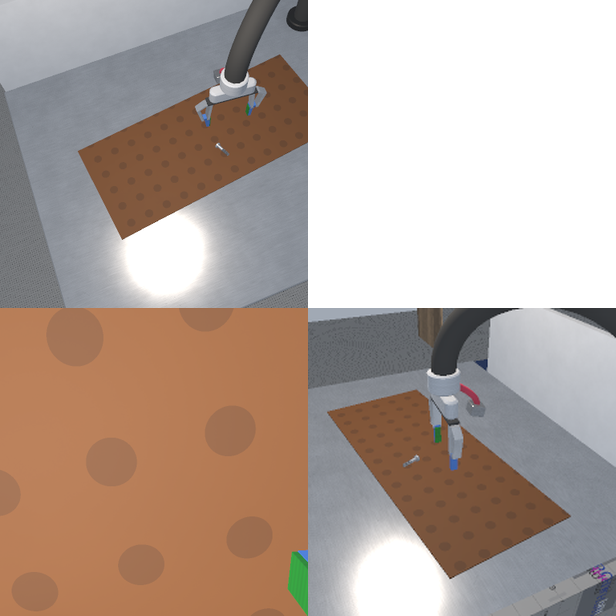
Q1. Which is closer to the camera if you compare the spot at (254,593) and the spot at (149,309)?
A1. the spot at (149,309)

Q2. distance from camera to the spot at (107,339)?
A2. 11.8 cm

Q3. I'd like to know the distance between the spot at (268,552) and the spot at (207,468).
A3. 5.2 cm

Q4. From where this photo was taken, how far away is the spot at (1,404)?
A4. 12.1 cm

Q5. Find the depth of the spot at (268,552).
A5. 15.2 cm

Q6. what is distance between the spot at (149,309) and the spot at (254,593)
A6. 13.8 cm

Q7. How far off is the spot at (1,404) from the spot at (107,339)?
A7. 4.9 cm

